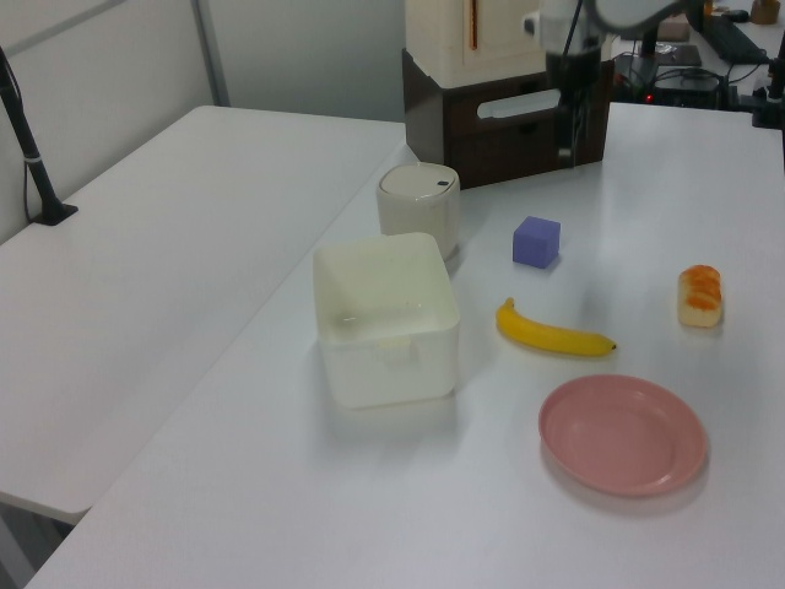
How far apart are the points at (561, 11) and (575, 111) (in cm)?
14.3
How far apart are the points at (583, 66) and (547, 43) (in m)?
0.06
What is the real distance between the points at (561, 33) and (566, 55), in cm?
3.8
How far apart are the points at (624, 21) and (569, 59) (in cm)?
18.9
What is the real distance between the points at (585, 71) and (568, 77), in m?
0.02
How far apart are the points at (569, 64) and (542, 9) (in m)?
0.09
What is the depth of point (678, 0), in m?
0.83
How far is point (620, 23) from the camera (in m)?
0.86
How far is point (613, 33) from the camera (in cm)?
88.5
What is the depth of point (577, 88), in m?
1.03
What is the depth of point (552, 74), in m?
1.04
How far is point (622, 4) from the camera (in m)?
0.84
